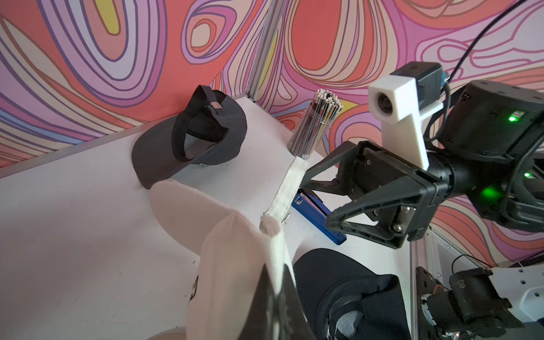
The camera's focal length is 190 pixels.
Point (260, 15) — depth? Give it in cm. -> 59.9 cm
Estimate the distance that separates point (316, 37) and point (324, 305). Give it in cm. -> 65.7 cm
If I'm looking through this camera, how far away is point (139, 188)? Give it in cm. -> 36.0 cm
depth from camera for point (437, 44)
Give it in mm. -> 462 mm
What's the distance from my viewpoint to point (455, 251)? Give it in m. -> 0.612 m
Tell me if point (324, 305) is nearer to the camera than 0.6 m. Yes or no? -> yes
